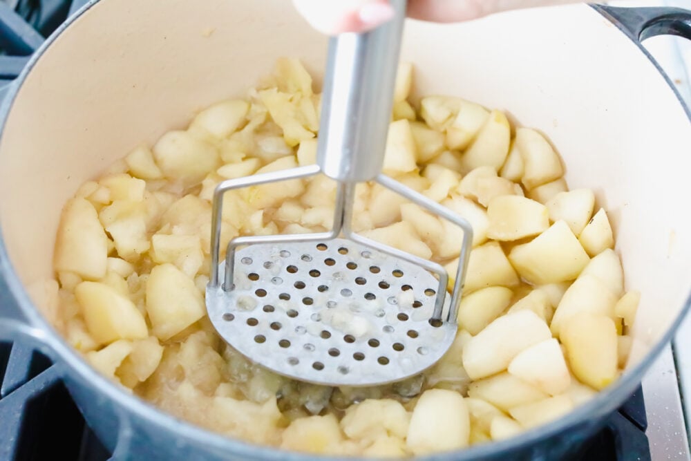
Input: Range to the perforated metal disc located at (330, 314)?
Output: About 46.9cm.
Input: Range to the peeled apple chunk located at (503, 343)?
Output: About 45.7cm.
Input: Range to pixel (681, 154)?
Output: About 46.1cm.
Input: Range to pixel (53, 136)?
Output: About 47.7cm.
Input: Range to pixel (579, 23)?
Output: About 50.6cm.
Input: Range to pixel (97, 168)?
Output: About 51.9cm.
